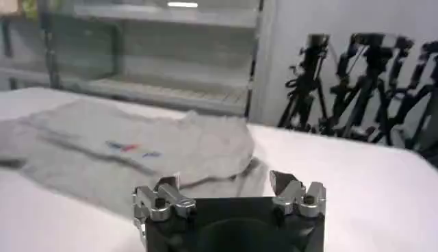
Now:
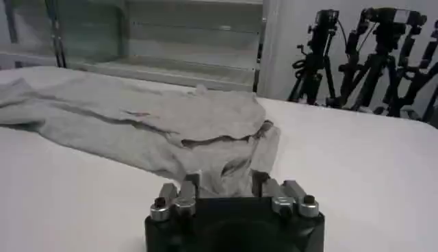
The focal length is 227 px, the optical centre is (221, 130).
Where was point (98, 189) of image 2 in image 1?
[75, 245]
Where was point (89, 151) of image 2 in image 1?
[71, 196]
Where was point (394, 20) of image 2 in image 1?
[382, 46]
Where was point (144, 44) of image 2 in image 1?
[139, 61]
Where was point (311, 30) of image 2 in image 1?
[302, 52]
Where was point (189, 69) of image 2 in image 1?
[182, 87]
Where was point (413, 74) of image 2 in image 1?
[402, 95]
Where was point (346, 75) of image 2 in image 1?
[338, 96]
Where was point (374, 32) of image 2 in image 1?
[364, 54]
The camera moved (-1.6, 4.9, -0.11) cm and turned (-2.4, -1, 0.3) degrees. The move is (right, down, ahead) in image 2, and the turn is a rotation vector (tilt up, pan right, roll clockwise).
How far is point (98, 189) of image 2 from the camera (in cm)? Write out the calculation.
In image 1: (75, 245)
Lens distortion: small
With the camera's turn undone = (75, 245) rotated by (2.4, 1, -0.3) degrees = (84, 233)
Shift in y = 233 − 189 = 44 px
Pixels from centre = 233 − 130 = 103 px
Depth = (focal length × move down − pixels from centre × move ahead) / shift = (227 × 4.9 − 103 × (-0.11)) / 44 = (1112.3 − (-11.33)) / 44 = 1123.63 / 44 = 25.5 cm
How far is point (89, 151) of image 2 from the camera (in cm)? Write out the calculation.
In image 1: (71, 196)
Lens distortion: small
With the camera's turn undone = (71, 196) rotated by (2.4, 1, -0.3) degrees = (79, 186)
Shift in y = 186 − 151 = 35 px
Pixels from centre = 186 − 130 = 56 px
Depth = (focal length × move down − pixels from centre × move ahead) / shift = (227 × 4.9 − 56 × (-0.11)) / 35 = (1112.3 − (-6.16)) / 35 = 1118.46 / 35 = 32.0 cm
